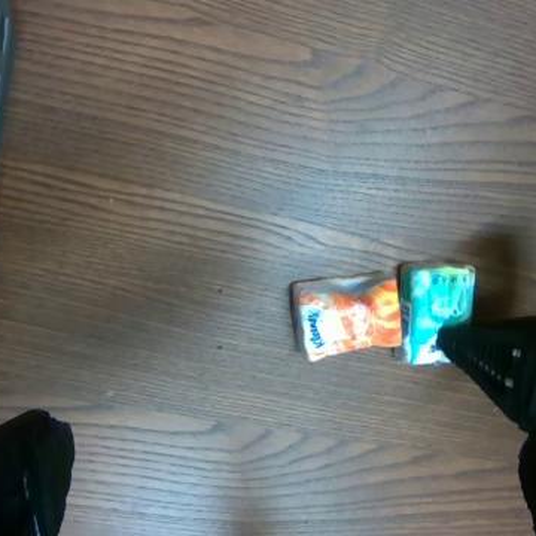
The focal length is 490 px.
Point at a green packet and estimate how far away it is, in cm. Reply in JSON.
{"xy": [435, 285], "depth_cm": 34.9}
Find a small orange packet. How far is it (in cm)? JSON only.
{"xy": [346, 311], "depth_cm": 34.1}
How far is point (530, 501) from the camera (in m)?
0.09
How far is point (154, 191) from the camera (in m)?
0.34
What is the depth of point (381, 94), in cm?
35.7
